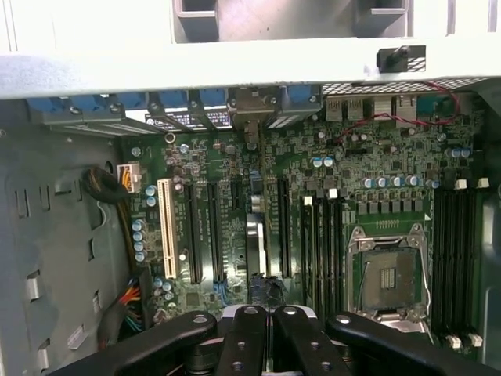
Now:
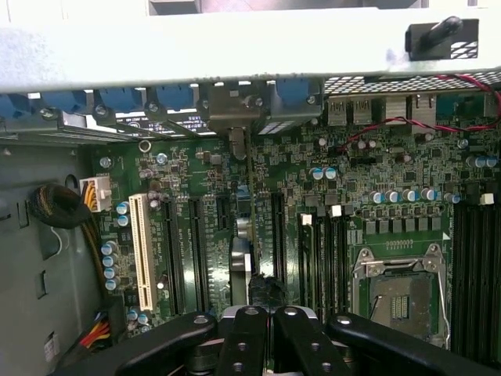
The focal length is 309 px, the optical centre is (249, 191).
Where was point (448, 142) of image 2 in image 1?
[429, 136]
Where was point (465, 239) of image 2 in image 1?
[443, 219]
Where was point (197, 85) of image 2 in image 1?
[227, 89]
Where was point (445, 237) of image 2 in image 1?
[426, 218]
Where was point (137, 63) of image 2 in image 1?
[197, 74]
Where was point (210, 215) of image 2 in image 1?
[225, 197]
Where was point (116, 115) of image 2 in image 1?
[165, 110]
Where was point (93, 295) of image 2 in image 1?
[124, 265]
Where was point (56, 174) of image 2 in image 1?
[99, 160]
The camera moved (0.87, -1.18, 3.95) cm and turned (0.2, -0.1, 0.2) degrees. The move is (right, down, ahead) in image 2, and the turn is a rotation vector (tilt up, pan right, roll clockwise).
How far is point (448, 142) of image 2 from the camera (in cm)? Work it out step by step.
In image 1: (429, 136)
Lens distortion: small
Corrected for the turn = (429, 136) rotated by (-0.2, 0.1, -0.2) degrees = (429, 136)
Shift in x = 429 - 448 = -19 px
Pixels from centre = 429 - 249 = 180 px
Depth = (focal length * move right - pixels from centre * move ahead) / shift = (309 * 0.87 - 180 * 3.95) / (-19) = (268.83 - 711) / (-19) = -442.17 / (-19) = 23.3 cm
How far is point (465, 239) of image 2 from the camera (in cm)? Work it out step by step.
In image 1: (443, 219)
Lens distortion: small
Corrected for the turn = (443, 219) rotated by (-0.2, 0.1, -0.2) degrees = (444, 219)
Shift in x = 444 - 465 = -21 px
Pixels from centre = 444 - 249 = 195 px
Depth = (focal length * move right - pixels from centre * move ahead) / shift = (309 * 0.87 - 195 * 3.95) / (-21) = (268.83 - 770.25) / (-21) = -501.42 / (-21) = 23.9 cm
